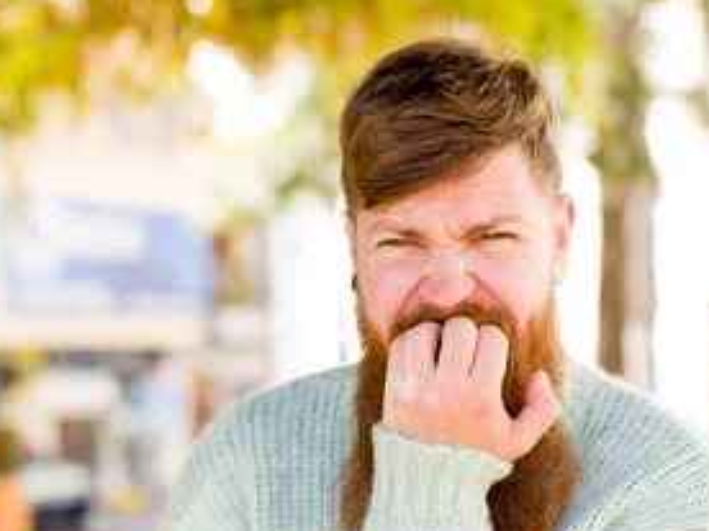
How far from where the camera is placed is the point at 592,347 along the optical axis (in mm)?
16756

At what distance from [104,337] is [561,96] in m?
20.9

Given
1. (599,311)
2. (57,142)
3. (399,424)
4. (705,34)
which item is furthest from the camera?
(57,142)

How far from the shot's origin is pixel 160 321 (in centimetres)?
3438

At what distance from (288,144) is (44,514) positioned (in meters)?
7.87

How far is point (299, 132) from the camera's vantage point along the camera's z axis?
2035cm

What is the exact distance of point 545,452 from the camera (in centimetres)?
201

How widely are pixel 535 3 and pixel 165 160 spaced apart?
91.6 feet

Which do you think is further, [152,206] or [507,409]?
[152,206]

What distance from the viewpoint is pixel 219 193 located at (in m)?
22.0

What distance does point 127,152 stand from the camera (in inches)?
1342

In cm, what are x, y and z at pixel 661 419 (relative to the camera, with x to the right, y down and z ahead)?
(32, 16, 208)

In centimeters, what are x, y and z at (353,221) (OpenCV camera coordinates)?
(0, -4, 201)

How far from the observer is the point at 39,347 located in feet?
108

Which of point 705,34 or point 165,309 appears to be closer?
point 705,34

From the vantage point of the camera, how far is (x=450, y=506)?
6.09 feet

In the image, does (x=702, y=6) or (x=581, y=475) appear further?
(x=702, y=6)

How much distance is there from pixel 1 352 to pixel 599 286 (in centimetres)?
1839

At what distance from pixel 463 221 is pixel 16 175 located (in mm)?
6047

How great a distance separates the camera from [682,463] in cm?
202

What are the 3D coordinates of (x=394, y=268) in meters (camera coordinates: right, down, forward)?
(0.04, 0.00, 1.93)

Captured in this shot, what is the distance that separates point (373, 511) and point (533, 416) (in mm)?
176

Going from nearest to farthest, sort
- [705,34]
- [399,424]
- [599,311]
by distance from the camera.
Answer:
[399,424] → [599,311] → [705,34]
